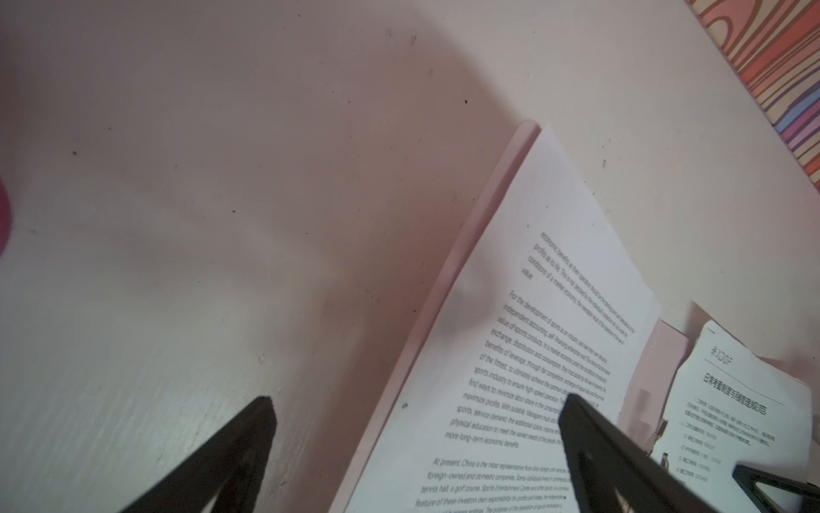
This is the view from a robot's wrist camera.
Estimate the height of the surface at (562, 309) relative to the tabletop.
3.2 cm
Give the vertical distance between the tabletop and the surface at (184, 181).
0.0 cm
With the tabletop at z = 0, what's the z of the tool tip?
6.7 cm
